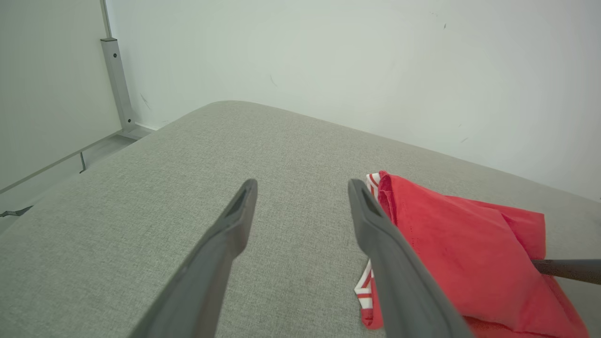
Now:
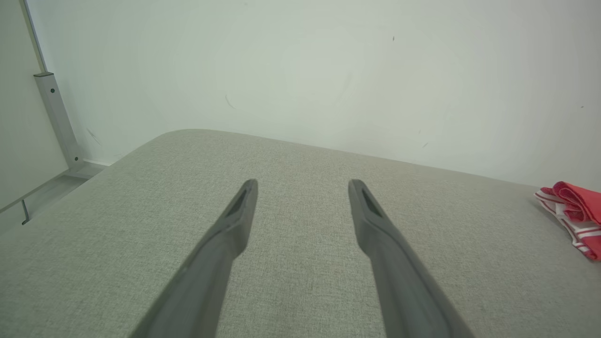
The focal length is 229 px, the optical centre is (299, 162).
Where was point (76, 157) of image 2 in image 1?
[129, 120]
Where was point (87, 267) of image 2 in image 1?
[153, 200]
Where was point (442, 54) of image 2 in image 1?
[498, 47]
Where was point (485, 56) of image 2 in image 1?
[544, 53]
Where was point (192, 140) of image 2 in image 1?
[239, 110]
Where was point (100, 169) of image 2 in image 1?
[148, 132]
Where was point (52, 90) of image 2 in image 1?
[115, 55]
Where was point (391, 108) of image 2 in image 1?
[434, 100]
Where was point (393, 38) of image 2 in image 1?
[447, 27]
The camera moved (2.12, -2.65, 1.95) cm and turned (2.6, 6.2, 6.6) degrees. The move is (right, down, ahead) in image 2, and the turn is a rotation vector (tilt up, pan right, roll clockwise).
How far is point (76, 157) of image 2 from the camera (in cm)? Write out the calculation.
Match in image 1: (129, 120)
Lens distortion: too large to triangulate
Depth by eye ≈ 68.5 cm
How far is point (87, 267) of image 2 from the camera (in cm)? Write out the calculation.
Match in image 1: (153, 200)
Lens distortion: too large to triangulate
Depth by eye ≈ 20.0 cm
